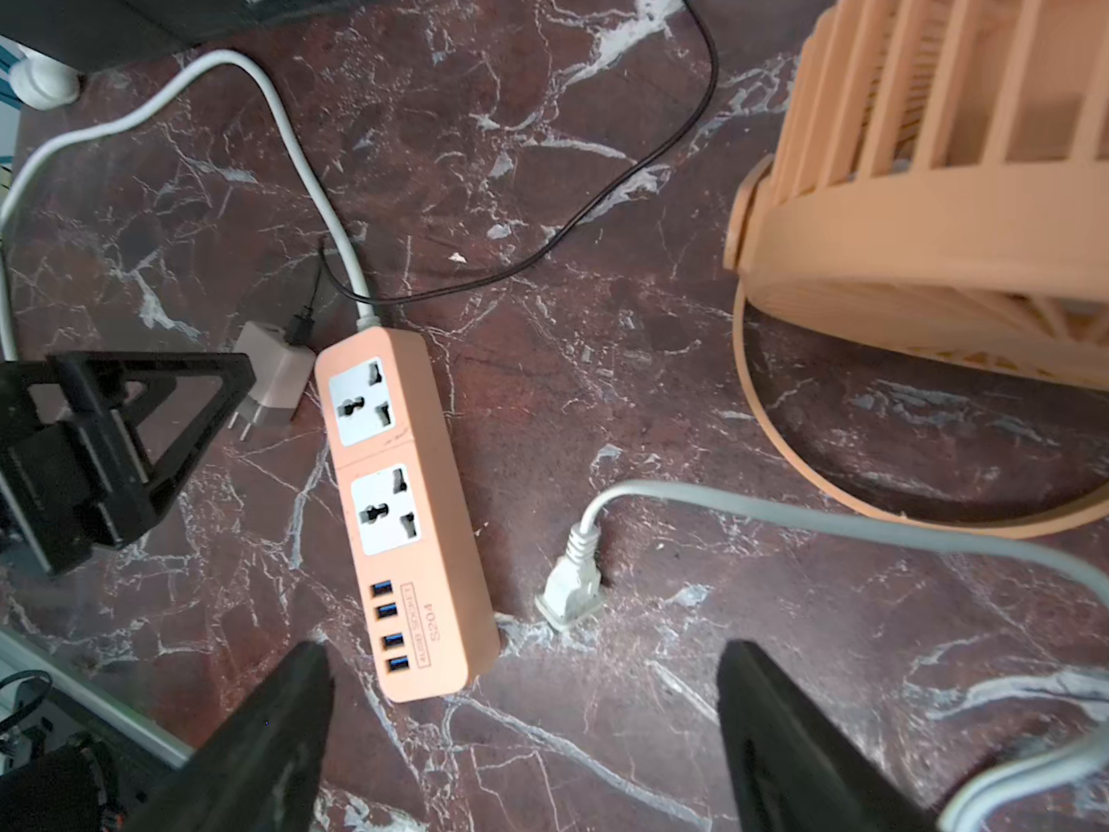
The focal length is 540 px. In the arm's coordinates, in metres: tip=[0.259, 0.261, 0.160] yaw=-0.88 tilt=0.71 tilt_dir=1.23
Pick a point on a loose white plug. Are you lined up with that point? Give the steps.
Loose white plug: pixel (572, 583)
Going straight down, the gripper lands at: (667, 534)
Gap right in the picture ~ -0.033 m
Gap up in the picture ~ -0.016 m
Picture right, in the arm's axes = (cos(yaw), sin(yaw)) = (cos(-0.88), sin(-0.88)) = (0.637, -0.771)
Picture up, in the arm's axes = (-sin(yaw), cos(yaw)) = (0.771, 0.637)
Move = gap right * picture right + gap up * picture up = -0.033 * (0.637, -0.771) + (-0.016) * (0.771, 0.637) = (-0.033, 0.015) m
New position = tip + move = (0.259, 0.261) + (-0.033, 0.015) = (0.226, 0.276) m
Length of the move = sqrt((-0.033)**2 + 0.015**2) = 0.036 m
Lined up (within 0.02 m)? 0.036 >= 0.02, so no
